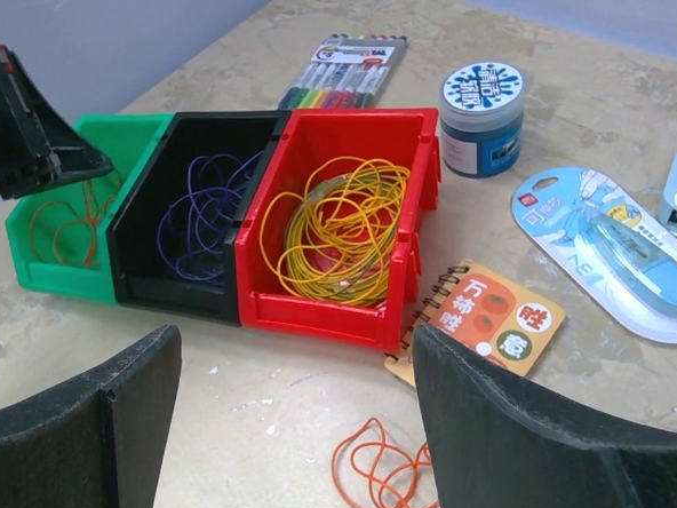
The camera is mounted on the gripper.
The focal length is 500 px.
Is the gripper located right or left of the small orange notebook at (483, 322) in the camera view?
Left.
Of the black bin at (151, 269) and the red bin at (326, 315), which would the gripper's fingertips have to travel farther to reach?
The black bin.
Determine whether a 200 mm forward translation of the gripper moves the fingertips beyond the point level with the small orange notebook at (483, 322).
Yes.
